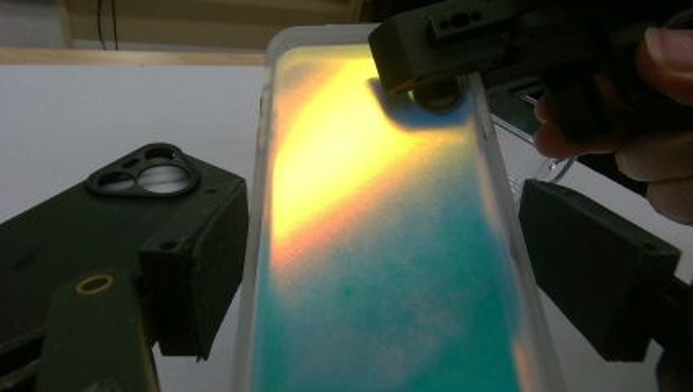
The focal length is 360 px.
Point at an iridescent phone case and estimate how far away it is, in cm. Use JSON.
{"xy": [391, 306], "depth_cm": 7.7}
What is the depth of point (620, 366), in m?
0.196
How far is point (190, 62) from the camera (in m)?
0.448
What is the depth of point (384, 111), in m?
0.100
